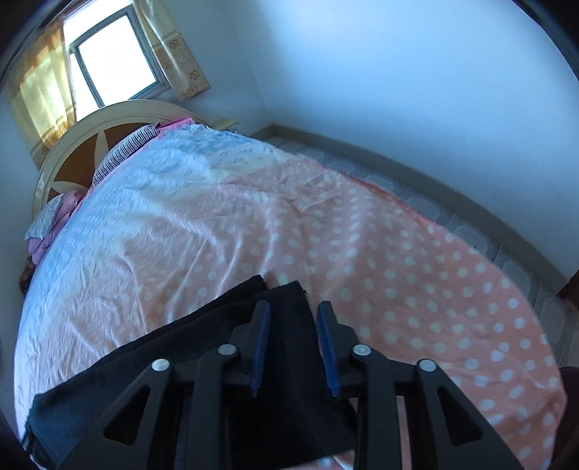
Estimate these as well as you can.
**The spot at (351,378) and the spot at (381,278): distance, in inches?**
4.5 in.

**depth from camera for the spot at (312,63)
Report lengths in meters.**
0.938 m.

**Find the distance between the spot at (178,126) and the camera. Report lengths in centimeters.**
100.7 cm.

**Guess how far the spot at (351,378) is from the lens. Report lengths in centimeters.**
6.6 cm.

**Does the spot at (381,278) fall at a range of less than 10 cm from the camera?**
No.

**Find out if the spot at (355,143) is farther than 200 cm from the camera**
No.

